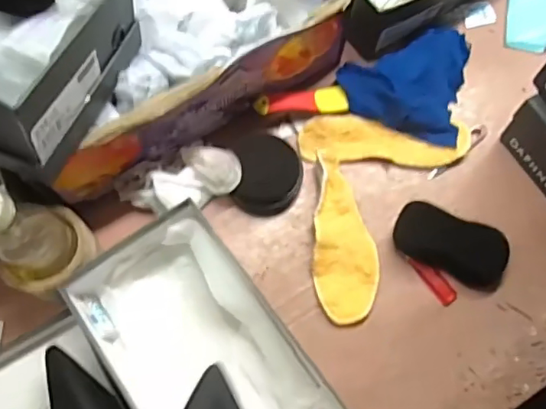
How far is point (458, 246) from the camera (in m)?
0.610
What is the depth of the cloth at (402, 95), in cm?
70.1
